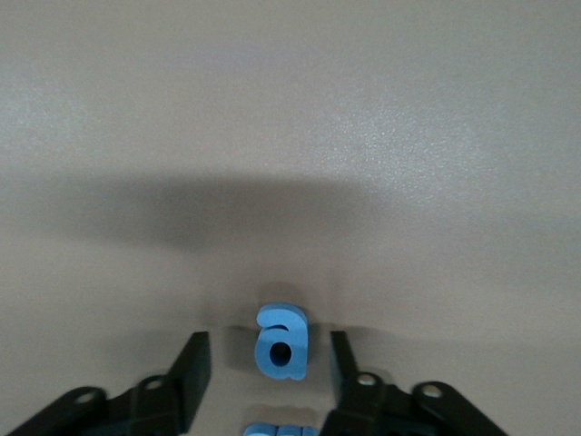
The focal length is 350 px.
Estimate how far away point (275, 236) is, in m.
0.154
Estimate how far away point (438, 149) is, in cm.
14.5
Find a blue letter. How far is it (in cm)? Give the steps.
Position in the image: (281, 350)
Opposite edges: (280, 378), (283, 304)
Size in pixels = sqrt((283 - 280)^2 + (378 - 304)^2) = 74 px
True size: about 3.3 cm
Distance from the camera = focal length * true size / size in pixels = 350 * 3.3 / 74 = 15.6 cm
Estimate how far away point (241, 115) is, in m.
0.149
